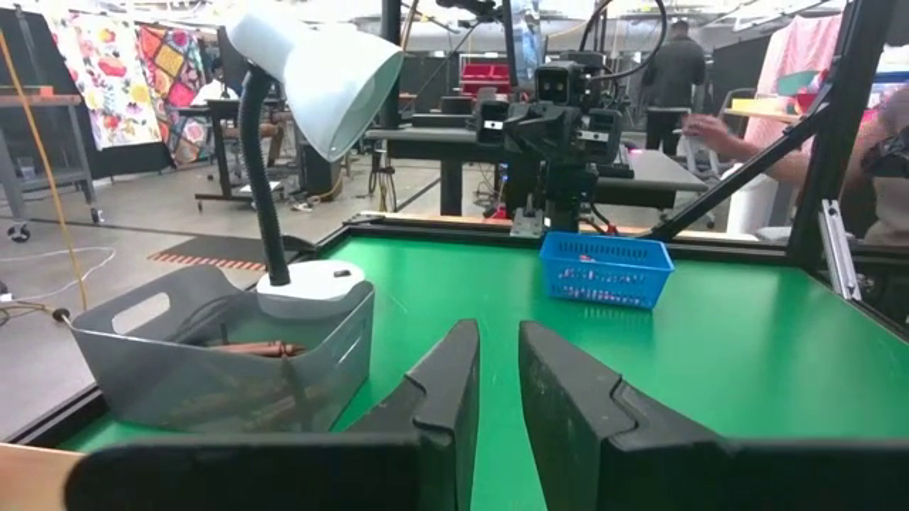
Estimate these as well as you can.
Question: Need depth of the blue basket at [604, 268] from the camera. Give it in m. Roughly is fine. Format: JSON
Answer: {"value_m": 0.54}

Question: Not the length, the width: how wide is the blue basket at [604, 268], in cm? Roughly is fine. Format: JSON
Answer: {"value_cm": 14}

